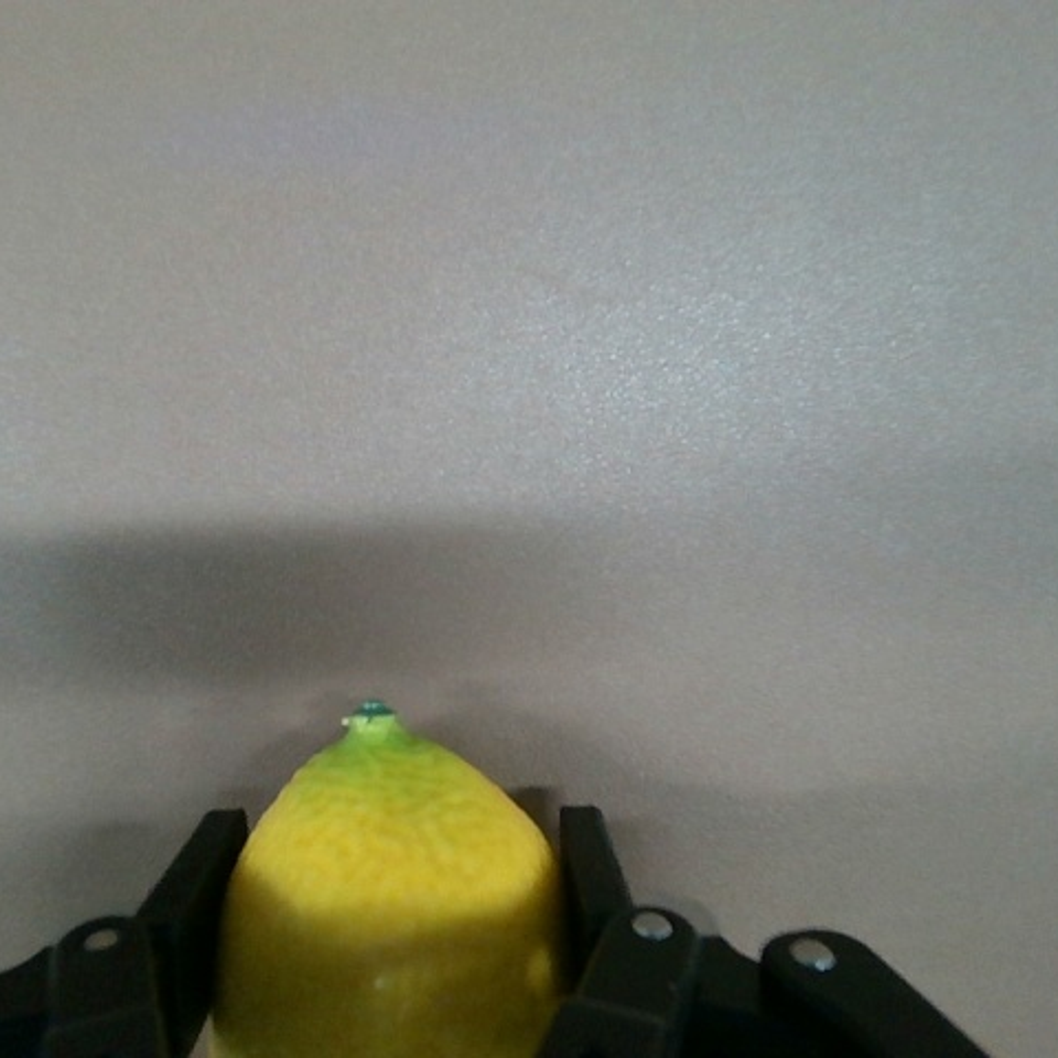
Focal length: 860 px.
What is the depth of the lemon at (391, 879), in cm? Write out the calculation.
Actual span ~ 5.0 cm
Edges: (232, 879), (556, 879)
Span in the image = 556 - 232 = 324 px
Distance from the camera = focal length * actual span / span in the image = 860 * 5.0 / 324 = 13.3 cm
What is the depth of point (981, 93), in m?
0.155
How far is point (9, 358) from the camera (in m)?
0.162
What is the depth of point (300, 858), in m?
0.130
